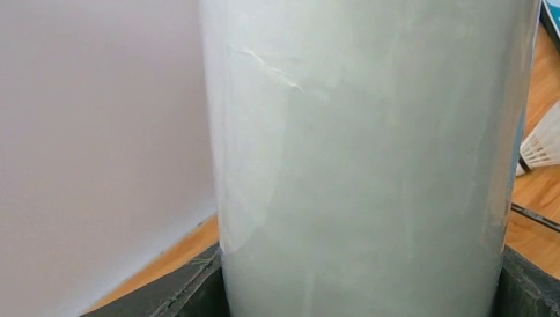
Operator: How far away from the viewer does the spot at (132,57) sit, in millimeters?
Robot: 624 millimeters
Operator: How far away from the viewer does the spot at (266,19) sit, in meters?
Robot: 0.086 meters
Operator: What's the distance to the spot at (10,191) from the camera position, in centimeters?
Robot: 62.1 centimeters
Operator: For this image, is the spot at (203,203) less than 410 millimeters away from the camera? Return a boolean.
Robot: false
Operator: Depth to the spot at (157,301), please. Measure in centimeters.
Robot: 9.7 centimeters
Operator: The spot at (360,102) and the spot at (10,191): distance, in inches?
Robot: 24.6 inches
